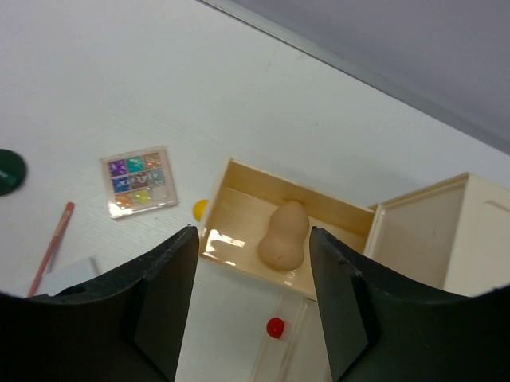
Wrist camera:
> Quick check: how far is the pink pencil seen at (x=62, y=224) from the palette seen at (x=139, y=182) (inches)? No need to be exact.
About 4 inches apart.
> How wide should I open the fingers to get around the palette seen at (x=139, y=182) (inches)? No need to be exact.
It's about 3 inches across.
> Give me the range from the camera to the pink pencil. (Unit: inches) No need to be exact.
About 13 inches from the camera.
